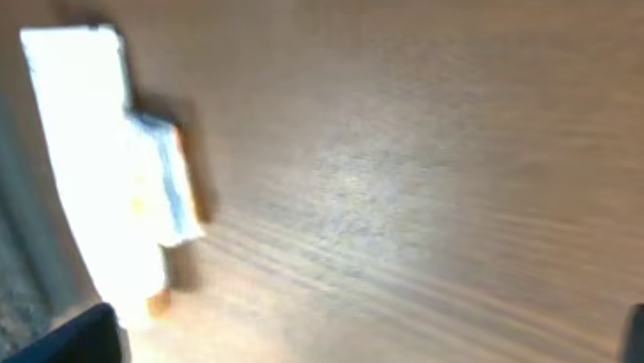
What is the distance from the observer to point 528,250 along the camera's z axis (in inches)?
8.12

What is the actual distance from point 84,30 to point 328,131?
218 mm

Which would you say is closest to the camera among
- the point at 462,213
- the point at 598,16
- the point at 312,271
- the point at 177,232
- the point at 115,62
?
the point at 598,16

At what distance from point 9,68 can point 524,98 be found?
53.9 centimetres

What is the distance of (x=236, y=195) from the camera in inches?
13.53

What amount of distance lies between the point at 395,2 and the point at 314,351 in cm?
22.1

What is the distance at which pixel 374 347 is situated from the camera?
0.991ft

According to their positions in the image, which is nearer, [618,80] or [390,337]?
[618,80]

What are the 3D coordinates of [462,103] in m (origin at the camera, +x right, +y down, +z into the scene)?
(0.050, -0.028, 0.200)

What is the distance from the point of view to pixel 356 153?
25.2cm

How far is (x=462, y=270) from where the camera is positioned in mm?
234

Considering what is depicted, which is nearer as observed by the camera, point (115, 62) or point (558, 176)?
point (558, 176)

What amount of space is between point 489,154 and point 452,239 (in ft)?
0.148

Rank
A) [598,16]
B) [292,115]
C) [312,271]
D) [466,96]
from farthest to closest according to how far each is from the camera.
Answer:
[312,271] → [292,115] → [466,96] → [598,16]

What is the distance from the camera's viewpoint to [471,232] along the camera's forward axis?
0.730 feet

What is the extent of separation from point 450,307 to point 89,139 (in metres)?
0.269

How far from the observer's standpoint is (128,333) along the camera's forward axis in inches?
24.01

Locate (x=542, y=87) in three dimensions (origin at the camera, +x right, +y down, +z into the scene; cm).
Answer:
(7.0, -3.0, 17.5)

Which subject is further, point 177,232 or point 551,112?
point 177,232

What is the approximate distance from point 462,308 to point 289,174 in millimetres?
108

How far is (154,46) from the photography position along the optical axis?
0.345 m

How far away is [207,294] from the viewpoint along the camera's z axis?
42.9 cm

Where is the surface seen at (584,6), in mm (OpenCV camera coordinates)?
(75, -50, 155)
